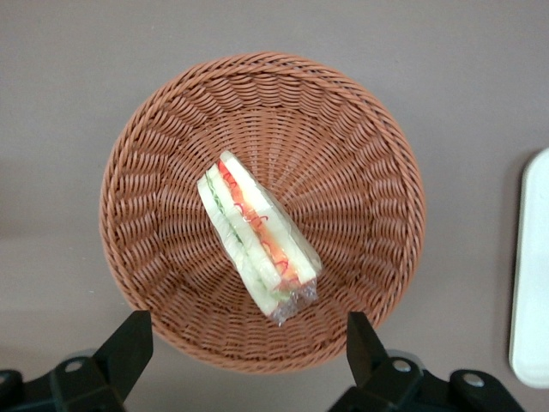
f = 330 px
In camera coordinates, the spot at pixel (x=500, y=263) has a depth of 36.1cm.
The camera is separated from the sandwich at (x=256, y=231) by 25.8cm.
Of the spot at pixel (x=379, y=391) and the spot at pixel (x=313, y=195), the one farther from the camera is the spot at pixel (x=313, y=195).
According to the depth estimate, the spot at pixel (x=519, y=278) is 35.6cm from the camera.
